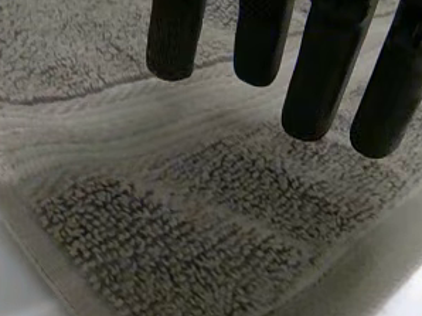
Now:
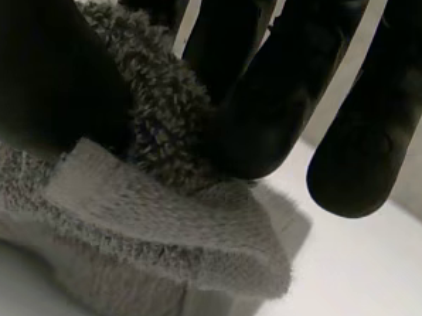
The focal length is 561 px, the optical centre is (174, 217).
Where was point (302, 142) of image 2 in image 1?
out of view
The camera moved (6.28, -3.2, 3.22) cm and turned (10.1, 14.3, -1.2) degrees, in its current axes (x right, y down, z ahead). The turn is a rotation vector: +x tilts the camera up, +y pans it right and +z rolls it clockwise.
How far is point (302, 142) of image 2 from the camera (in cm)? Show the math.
Same point in image 1: out of view, so can't triangulate
Depth by eye ≈ 65.4 cm
